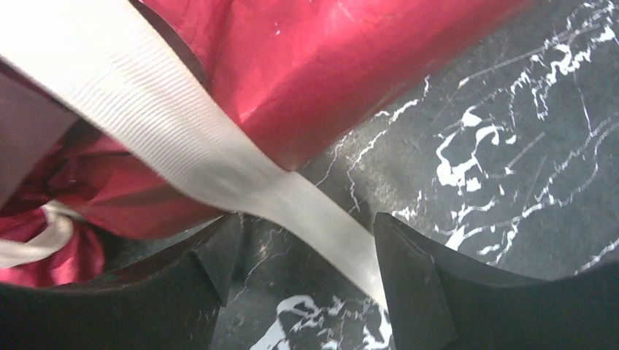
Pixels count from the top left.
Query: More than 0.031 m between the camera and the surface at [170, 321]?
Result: Yes.
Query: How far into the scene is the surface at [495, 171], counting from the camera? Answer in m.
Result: Roughly 0.165 m.
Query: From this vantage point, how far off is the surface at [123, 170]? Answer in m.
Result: Roughly 0.098 m.
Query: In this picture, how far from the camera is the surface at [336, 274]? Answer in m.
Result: Roughly 0.168 m.
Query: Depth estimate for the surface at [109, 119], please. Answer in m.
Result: Roughly 0.069 m.
